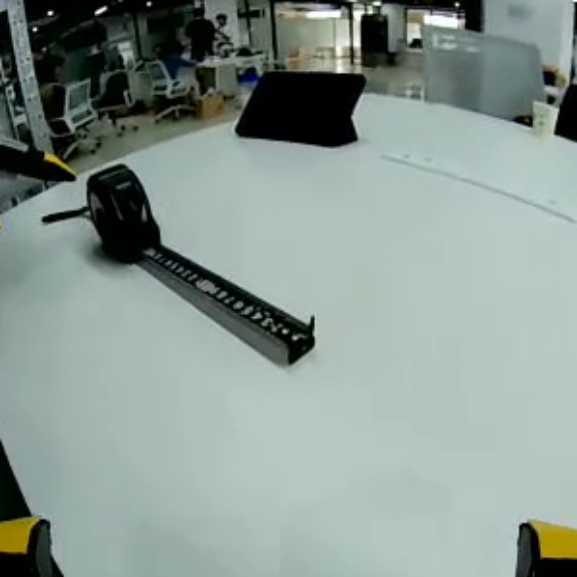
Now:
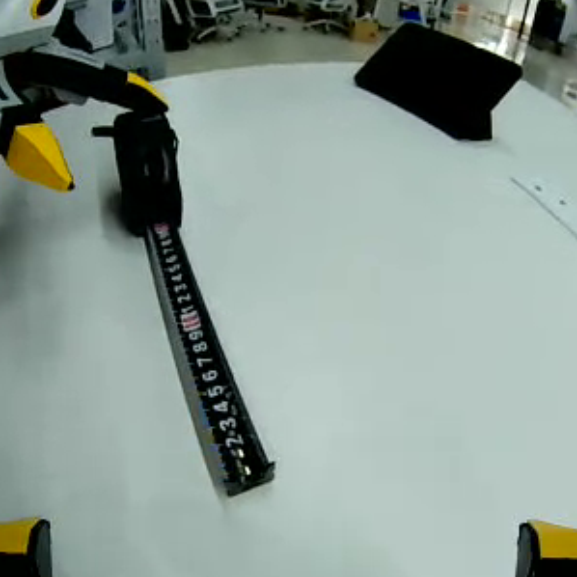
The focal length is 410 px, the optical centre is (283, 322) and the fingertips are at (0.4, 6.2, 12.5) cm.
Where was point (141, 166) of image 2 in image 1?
[114, 215]
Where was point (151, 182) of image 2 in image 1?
[125, 223]
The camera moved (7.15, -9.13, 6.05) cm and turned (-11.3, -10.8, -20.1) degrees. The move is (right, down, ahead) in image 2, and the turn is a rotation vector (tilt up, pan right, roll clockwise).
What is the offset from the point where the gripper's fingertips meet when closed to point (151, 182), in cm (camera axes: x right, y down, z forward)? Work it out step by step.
Same point in image 1: (125, 223)
Lens distortion: noticeable, but triangulation still works here
Without the rotation = (125, 223) rotated by (11.3, 10.8, 20.1) degrees = (257, 102)
Parallax in x = 257 - 151 = 106 px
Pixels from centre = 257 - 283 = -26 px
Depth = (focal length * move right - pixels from centre * move ahead) / parallax = (410 * 7.15 - (-26) * 6.05) / 106 = (2931.5 - (-157.3)) / 106 = 3088.8 / 106 = 29.1 cm
Right of the camera ~ -10.2 cm
Down from the camera ~ -10.9 cm
From the fingertips = (right, down, depth) - fingertips = (-10.2, -10.9, 29.1) - (0.4, 6.2, 12.5) = (-10.6, -17.1, 16.6) cm
Between the fingers? no
